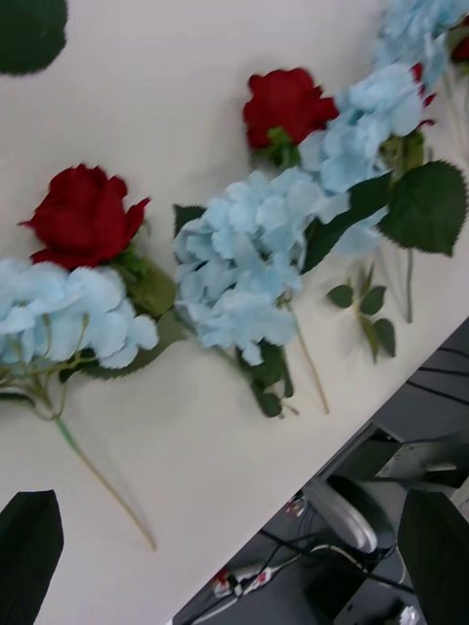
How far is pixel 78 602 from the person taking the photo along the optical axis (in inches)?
12.63

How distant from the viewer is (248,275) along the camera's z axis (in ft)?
0.986

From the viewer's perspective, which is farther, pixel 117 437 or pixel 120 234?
pixel 117 437

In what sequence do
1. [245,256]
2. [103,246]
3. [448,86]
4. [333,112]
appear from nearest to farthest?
[103,246] → [245,256] → [333,112] → [448,86]

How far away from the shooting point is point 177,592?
0.369 metres

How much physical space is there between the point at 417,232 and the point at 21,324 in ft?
1.190

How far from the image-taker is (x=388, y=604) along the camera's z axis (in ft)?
4.968

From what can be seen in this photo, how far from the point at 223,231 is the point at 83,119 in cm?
14.4

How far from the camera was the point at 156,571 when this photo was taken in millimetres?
357

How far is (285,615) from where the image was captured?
144.0 centimetres

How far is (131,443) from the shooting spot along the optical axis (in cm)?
33.9

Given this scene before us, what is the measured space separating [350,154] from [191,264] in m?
0.191

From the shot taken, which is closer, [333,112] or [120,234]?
[120,234]

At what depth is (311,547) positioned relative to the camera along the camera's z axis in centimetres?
148.0

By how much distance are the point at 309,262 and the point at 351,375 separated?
0.727 ft

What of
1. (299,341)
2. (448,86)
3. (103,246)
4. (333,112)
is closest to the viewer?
(103,246)

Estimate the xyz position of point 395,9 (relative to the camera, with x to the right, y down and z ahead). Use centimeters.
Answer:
(20.5, -38.4, 47.8)

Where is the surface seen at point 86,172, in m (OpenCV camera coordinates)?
(-0.099, -0.095, 0.258)

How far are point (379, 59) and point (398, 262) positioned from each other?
0.852 feet

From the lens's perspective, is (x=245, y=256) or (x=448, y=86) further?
(x=448, y=86)

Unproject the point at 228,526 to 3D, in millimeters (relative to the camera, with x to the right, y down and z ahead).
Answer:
(-4, 223, 396)

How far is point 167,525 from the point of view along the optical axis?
14.20 inches

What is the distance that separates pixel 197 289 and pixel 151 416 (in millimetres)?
124
